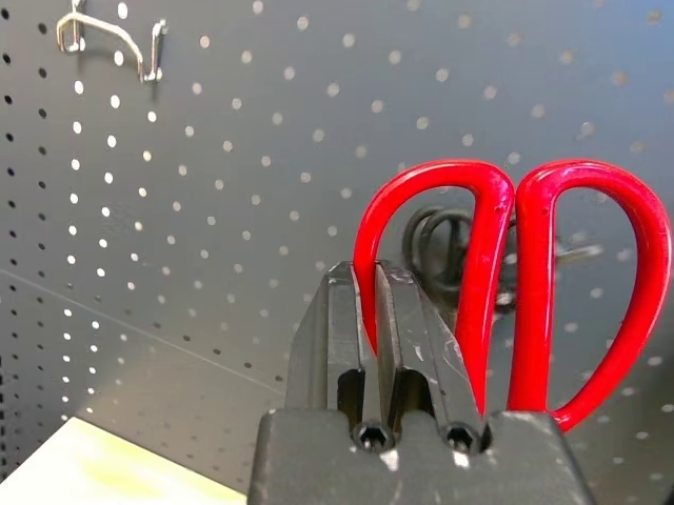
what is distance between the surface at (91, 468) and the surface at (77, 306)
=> ~0.137 meters
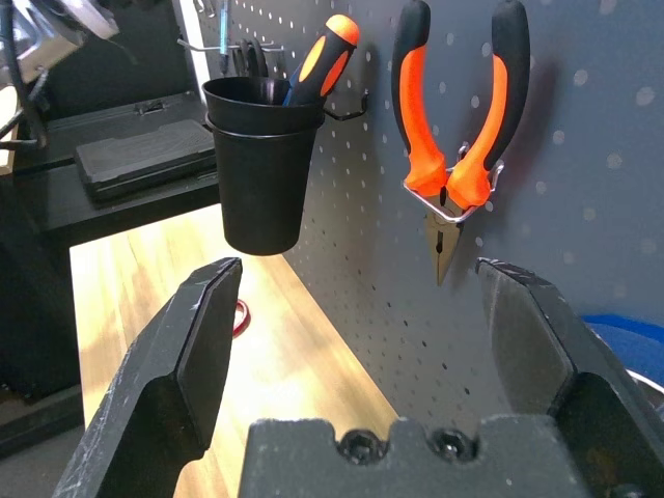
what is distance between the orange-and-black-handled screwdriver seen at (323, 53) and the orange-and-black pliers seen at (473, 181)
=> ~0.128 meters
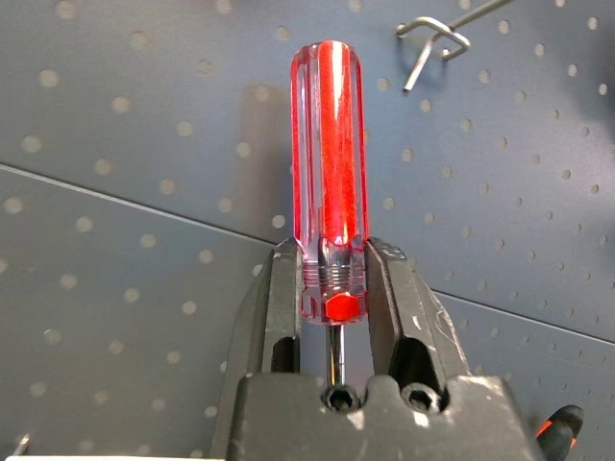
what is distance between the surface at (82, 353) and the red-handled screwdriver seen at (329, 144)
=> ~0.133 meters
